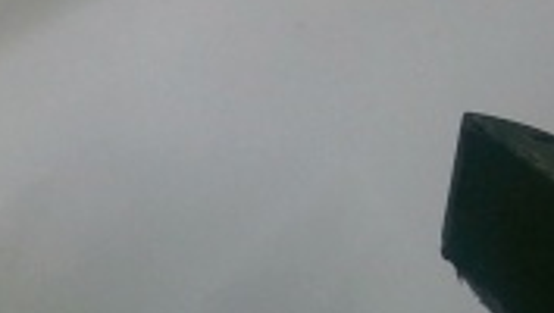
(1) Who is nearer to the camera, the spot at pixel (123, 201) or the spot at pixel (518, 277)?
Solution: The spot at pixel (518, 277), I think.
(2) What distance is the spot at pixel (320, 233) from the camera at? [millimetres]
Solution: Depth: 189 mm.
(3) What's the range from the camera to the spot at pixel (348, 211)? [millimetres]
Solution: The depth is 195 mm.
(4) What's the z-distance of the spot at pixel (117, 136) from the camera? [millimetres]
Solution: Around 197 mm.
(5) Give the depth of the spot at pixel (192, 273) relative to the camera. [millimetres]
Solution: The camera is 173 mm from the spot at pixel (192, 273).
